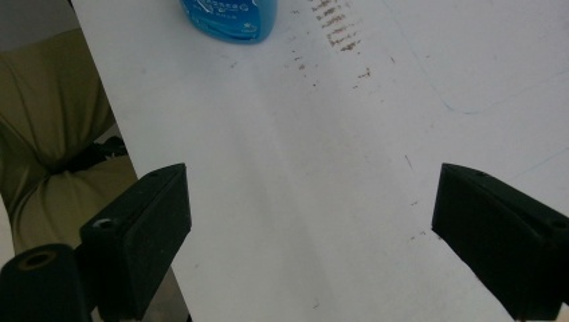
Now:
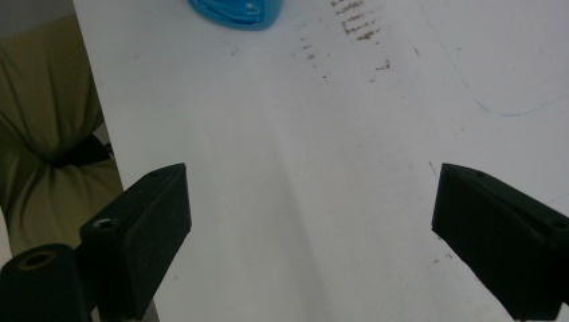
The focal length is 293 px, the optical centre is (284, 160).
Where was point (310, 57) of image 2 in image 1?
[301, 67]
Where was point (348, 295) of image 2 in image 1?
[343, 271]
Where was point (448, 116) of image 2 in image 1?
[421, 114]
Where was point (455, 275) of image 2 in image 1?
[431, 249]
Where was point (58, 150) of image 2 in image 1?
[64, 159]
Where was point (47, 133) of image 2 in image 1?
[54, 143]
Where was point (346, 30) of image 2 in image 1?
[331, 42]
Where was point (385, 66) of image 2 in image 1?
[366, 74]
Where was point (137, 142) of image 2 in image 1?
[153, 150]
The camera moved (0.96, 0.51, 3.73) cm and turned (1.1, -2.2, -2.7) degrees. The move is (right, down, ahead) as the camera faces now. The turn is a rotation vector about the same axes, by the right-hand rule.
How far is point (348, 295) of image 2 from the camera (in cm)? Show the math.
Same point in image 1: (343, 271)
Lens distortion: small
With the camera's turn undone = (343, 271) rotated by (-1.1, 2.2, 2.7) degrees = (350, 281)
Shift in y = 281 - 295 = -14 px
Pixels from centre = 281 - 160 = 121 px
Depth = (focal length * move down - pixels from centre * move ahead) / shift = (293 * 0.51 - 121 * 3.73) / (-14) = (149.43 - 451.33) / (-14) = -301.9 / (-14) = 21.6 cm
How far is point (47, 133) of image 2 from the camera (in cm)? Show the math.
Same point in image 1: (54, 143)
Lens distortion: small
With the camera's turn undone = (54, 143) rotated by (-1.1, 2.2, 2.7) degrees = (73, 139)
Shift in x = 73 - 47 = 26 px
Pixels from centre = 73 - 284 = -211 px
Depth = (focal length * move right - pixels from centre * move ahead) / shift = (293 * 0.96 - (-211) * 3.73) / 26 = (281.28 - (-787.03)) / 26 = 1068.31 / 26 = 41.1 cm
